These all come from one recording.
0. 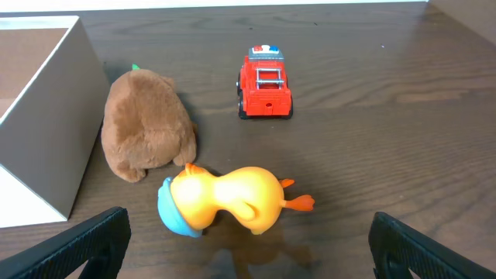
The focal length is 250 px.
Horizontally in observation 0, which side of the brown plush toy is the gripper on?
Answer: right
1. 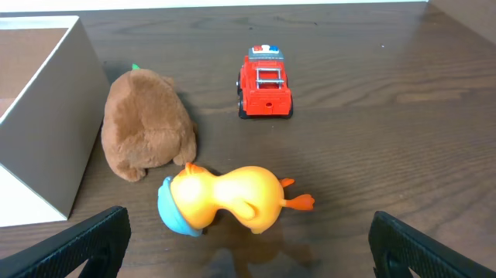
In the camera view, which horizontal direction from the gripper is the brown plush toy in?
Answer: left
